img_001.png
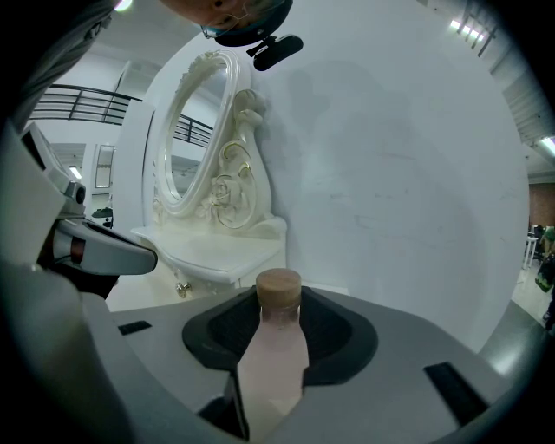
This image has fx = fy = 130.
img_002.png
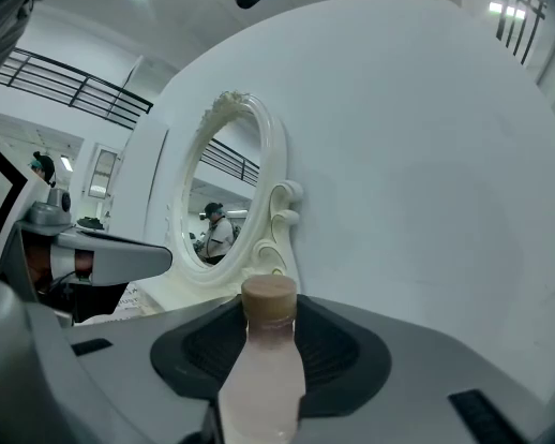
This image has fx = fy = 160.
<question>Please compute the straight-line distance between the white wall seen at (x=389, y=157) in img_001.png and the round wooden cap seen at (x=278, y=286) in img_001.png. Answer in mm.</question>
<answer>244</answer>
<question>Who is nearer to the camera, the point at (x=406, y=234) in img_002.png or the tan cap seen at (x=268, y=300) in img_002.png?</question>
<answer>tan cap seen at (x=268, y=300) in img_002.png</answer>
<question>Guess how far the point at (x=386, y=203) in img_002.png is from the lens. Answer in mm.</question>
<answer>263</answer>
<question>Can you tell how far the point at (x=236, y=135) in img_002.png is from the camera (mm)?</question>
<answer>532</answer>
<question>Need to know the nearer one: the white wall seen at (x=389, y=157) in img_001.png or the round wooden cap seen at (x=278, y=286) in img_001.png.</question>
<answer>round wooden cap</answer>
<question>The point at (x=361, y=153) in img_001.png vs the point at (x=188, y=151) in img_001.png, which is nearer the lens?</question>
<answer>point at (x=361, y=153) in img_001.png</answer>
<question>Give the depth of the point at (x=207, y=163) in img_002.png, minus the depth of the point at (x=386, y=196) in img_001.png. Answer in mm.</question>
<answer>440</answer>
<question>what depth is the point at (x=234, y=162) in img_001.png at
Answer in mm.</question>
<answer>248</answer>
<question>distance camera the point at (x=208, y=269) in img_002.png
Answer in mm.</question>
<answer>417</answer>
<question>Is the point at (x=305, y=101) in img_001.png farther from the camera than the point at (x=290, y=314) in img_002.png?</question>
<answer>yes</answer>
